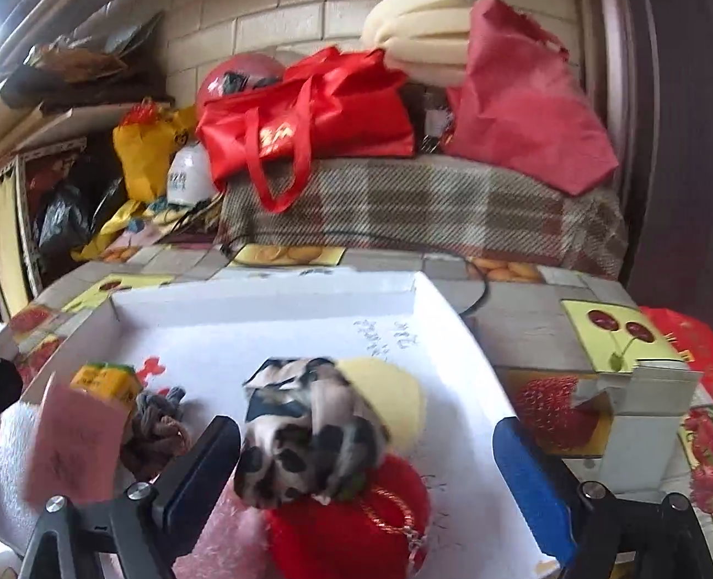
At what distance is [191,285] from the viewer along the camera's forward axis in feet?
0.89

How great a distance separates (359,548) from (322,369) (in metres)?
0.07

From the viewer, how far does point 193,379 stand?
0.22 meters

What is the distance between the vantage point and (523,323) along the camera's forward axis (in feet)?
0.94

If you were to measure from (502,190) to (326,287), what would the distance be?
0.33 meters

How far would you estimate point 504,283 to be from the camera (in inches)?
14.15

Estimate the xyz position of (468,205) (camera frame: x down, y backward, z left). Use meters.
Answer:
(-0.132, -0.491, -0.169)

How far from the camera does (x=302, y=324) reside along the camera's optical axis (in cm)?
28.2

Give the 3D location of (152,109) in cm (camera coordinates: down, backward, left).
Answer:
(-45.2, -63.6, 49.4)

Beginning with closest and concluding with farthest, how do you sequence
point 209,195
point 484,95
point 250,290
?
1. point 250,290
2. point 484,95
3. point 209,195

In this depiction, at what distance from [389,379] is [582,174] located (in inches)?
16.44

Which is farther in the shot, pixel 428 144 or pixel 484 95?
pixel 428 144

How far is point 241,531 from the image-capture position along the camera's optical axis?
91 millimetres

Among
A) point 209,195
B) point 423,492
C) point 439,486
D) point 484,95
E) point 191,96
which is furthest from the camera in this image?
point 191,96

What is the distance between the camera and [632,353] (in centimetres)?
23.2

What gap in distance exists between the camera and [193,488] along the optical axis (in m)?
0.07

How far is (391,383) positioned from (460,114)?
477 mm

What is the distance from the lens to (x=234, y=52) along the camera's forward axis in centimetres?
76.2

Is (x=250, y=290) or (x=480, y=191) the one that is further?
(x=480, y=191)

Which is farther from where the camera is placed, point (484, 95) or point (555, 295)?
point (484, 95)

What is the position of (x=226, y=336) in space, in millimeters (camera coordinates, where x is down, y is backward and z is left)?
(37, -268, 109)

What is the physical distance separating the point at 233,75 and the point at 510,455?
30.97 inches

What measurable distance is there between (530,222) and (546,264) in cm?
6.8
